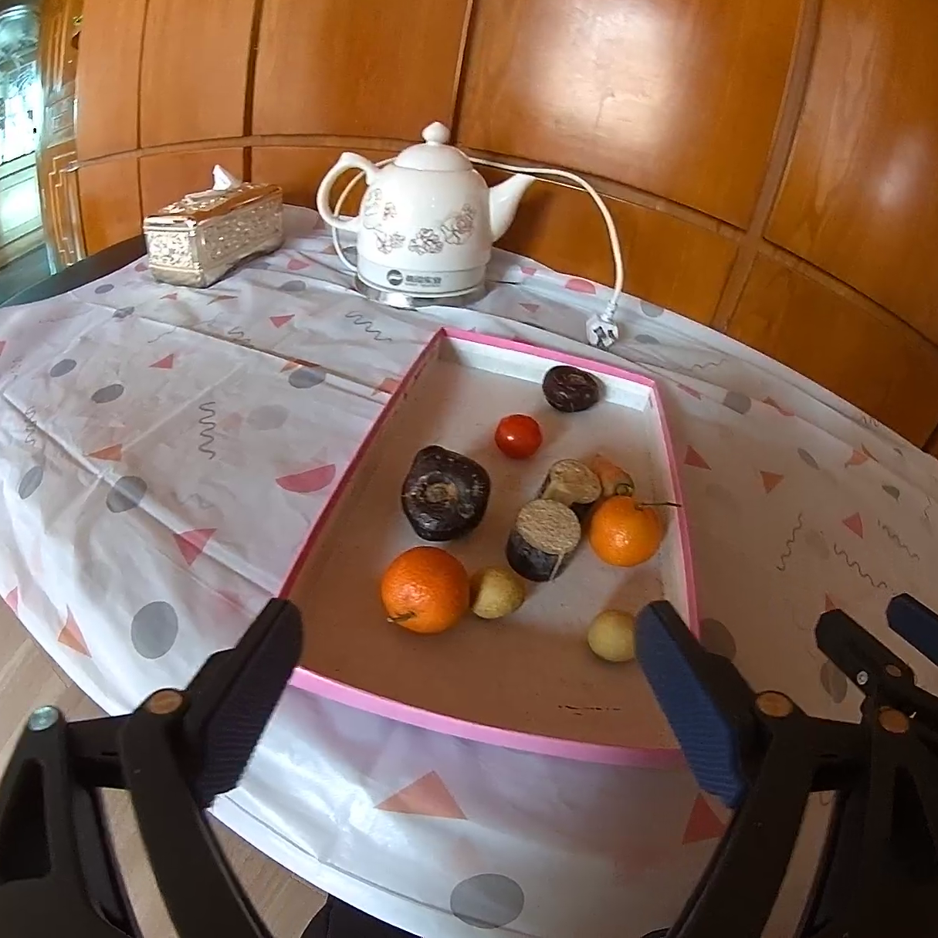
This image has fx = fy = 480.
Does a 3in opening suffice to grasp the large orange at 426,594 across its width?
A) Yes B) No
A
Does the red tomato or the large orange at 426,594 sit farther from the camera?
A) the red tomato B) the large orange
A
